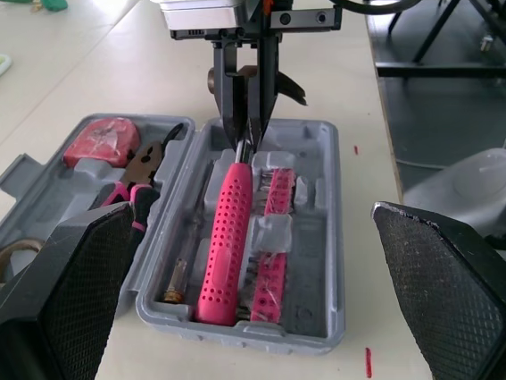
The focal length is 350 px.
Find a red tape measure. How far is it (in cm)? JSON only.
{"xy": [104, 138], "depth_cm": 31.6}
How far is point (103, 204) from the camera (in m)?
0.265
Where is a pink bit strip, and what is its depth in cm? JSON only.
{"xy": [269, 284], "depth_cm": 20.9}
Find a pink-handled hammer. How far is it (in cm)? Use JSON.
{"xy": [226, 232], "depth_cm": 21.8}
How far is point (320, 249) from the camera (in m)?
0.233
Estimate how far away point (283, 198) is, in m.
0.254
